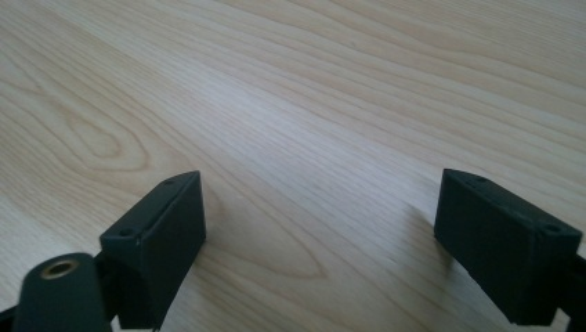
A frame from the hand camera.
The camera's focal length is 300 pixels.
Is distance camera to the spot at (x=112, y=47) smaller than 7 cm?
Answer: No.
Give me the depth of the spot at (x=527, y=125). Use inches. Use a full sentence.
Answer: The spot at (x=527, y=125) sits 4.8 in from the camera.
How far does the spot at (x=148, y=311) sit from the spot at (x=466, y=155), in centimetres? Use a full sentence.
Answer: The 3D distance between the spot at (x=466, y=155) and the spot at (x=148, y=311) comes to 11.7 cm.
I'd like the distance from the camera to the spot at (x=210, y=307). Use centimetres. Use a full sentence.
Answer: The camera is separated from the spot at (x=210, y=307) by 9.0 cm.
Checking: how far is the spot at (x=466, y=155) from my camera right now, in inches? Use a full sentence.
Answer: In camera coordinates, the spot at (x=466, y=155) has a depth of 4.6 in.
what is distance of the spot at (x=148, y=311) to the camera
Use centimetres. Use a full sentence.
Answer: The depth of the spot at (x=148, y=311) is 6.2 cm.
